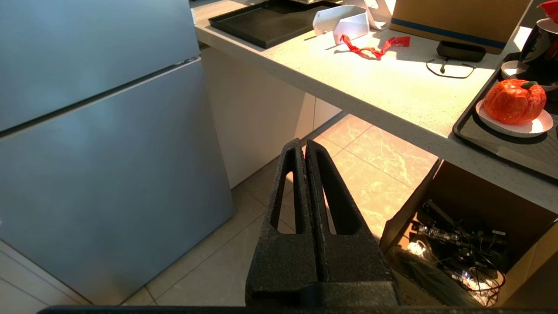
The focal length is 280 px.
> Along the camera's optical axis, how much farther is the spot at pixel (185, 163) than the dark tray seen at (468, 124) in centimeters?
That's about 47.0 centimetres.
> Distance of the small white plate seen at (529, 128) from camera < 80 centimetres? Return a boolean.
True
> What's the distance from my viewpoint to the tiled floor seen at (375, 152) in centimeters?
I'd say 161.8 centimetres.
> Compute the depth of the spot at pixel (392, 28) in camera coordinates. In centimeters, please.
I'd say 76.4 centimetres.
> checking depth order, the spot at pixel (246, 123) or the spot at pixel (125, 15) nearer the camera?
That's the spot at pixel (125, 15).
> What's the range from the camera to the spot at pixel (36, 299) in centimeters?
Roughly 88.6 centimetres.
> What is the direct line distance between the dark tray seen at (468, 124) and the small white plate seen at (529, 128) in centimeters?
Estimated: 8.6 centimetres.
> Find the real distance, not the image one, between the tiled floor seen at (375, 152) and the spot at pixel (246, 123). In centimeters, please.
Close to 82.3 centimetres.
